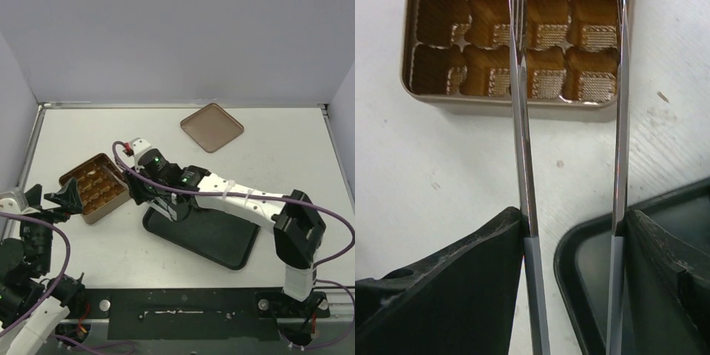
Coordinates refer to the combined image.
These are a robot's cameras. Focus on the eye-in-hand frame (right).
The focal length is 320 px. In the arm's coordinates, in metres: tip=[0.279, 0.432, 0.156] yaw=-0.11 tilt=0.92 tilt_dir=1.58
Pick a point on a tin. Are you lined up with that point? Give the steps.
Tin: pixel (490, 106)
Going straight down, the gripper lands at: (599, 203)
Error right in the image: about -0.084 m
Error up in the image: about 0.080 m
Image right, in the arm's axes = (cos(yaw), sin(yaw)) = (cos(-0.11), sin(-0.11)) = (0.994, -0.110)
Image up, in the arm's axes = (-sin(yaw), cos(yaw)) = (0.110, 0.994)
Move = error right * image right + error up * image up = -0.084 * (0.994, -0.110) + 0.080 * (0.110, 0.994) = (-0.075, 0.089) m
New position = tip + move = (0.279, 0.432) + (-0.075, 0.089) = (0.204, 0.521) m
Distance to move = sqrt((-0.075)^2 + 0.089^2) = 0.116 m
Lined up (within 0.02 m)? 0.116 >= 0.02, so no
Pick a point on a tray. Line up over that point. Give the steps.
Tray: pixel (565, 259)
Going straight down, the gripper lands at: (599, 203)
Error right in the image: about -0.030 m
Error up in the image: about -0.049 m
Image right, in the arm's axes = (cos(yaw), sin(yaw)) = (cos(-0.11), sin(-0.11)) = (0.994, -0.110)
Image up, in the arm's axes = (-sin(yaw), cos(yaw)) = (0.110, 0.994)
Move = error right * image right + error up * image up = -0.030 * (0.994, -0.110) + (-0.049) * (0.110, 0.994) = (-0.035, -0.045) m
New position = tip + move = (0.279, 0.432) + (-0.035, -0.045) = (0.244, 0.387) m
Distance to move = sqrt((-0.035)^2 + (-0.045)^2) = 0.057 m
Lined up already (within 0.02 m)? 0.057 >= 0.02, so no
